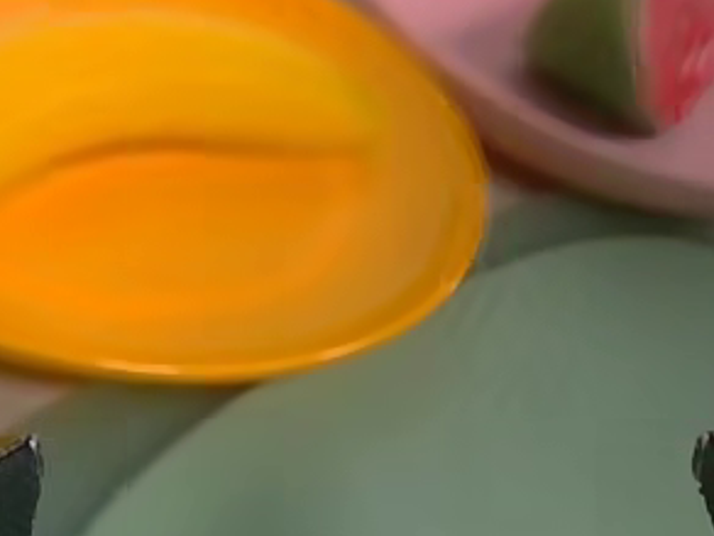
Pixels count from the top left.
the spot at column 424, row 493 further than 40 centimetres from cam No.
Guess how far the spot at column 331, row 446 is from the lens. 20.8 centimetres.
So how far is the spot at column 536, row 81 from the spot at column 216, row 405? 21.6 centimetres.
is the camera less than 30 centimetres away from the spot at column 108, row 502 Yes.
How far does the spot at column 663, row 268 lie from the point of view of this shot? 31.7 centimetres.
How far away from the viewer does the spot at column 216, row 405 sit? 20.6 centimetres.
